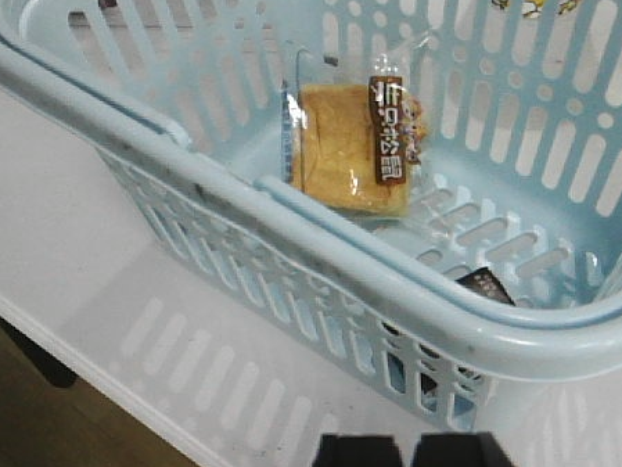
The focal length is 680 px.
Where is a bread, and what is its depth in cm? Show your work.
Location: (333, 164)
Endpoints: (350, 85), (350, 208)
Size in pixels = 208 - 85 = 123 px
Actual size ≈ 7.3 cm
Depth = focal length × actual size / size in pixels = 680 × 7.3 / 123 = 40.4 cm
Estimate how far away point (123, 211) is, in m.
0.459
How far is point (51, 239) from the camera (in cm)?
44.7
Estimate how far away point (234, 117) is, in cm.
45.2
